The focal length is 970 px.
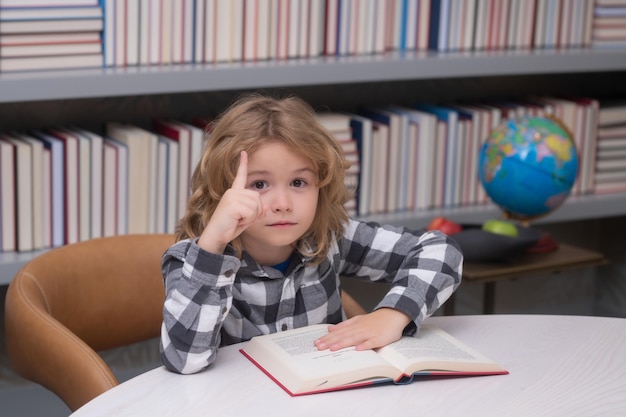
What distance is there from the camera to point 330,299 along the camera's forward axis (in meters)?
1.55

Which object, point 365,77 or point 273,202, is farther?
point 365,77

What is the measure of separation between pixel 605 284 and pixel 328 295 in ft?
6.60

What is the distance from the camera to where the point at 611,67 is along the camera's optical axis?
104 inches

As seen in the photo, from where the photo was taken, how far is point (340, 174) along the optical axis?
148 centimetres

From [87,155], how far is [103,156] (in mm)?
43

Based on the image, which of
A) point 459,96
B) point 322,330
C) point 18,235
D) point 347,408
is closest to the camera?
point 347,408

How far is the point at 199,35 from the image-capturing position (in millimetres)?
2258

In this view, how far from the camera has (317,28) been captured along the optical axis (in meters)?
2.39

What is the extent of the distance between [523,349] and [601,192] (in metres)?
1.55

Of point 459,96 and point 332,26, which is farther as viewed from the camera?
point 459,96

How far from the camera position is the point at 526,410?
1.16 meters

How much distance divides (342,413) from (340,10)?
1462mm

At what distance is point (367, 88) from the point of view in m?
2.76

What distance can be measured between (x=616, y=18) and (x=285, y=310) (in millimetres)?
1698

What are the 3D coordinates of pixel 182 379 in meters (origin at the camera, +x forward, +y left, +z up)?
(1.25, 0.17, -0.22)

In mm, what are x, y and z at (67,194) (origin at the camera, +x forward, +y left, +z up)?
(2172, 550, 31)

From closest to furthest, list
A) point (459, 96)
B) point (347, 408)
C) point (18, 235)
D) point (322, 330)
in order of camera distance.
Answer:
point (347, 408)
point (322, 330)
point (18, 235)
point (459, 96)

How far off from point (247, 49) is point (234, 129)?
3.07 ft

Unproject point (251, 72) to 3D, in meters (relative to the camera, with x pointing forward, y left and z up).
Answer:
(2.22, 0.14, 0.31)

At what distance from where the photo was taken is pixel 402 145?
2.53m

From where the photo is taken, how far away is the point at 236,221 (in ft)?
4.16

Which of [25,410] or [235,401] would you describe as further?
[25,410]
